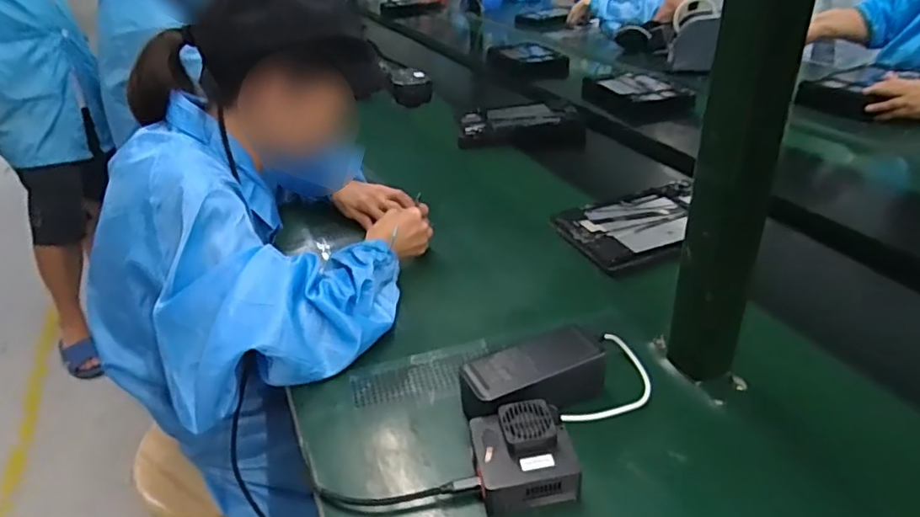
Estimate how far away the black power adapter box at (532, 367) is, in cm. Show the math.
Edge pixels: (460, 395), (604, 354)
True size ≈ 13.7 cm
Size in pixels = √((604 − 460)² + (395 − 354)²) = 150 px
Focal length ≈ 590 px
Depth = focal length × true size ÷ size in pixels = 590 × 13.7 ÷ 150 = 53.9 cm
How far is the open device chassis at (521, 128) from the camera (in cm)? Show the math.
Edge pixels: (459, 126), (584, 124)
True size ≈ 25.1 cm
Size in pixels = √((584 − 459)² + (126 − 124)²) = 125 px
Depth = focal length × true size ÷ size in pixels = 590 × 25.1 ÷ 125 = 118.5 cm
